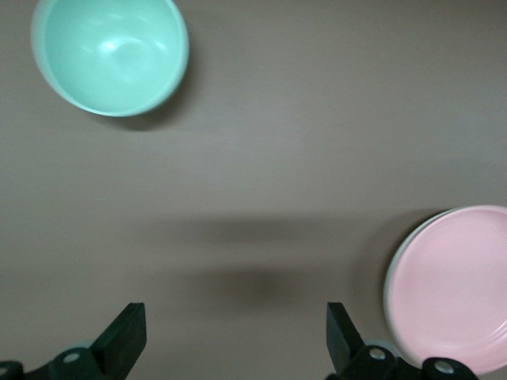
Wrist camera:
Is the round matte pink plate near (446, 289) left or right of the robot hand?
right
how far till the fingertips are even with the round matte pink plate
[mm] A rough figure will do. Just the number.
200
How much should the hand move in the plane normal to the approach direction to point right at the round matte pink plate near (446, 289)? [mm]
right by 241 and down by 72
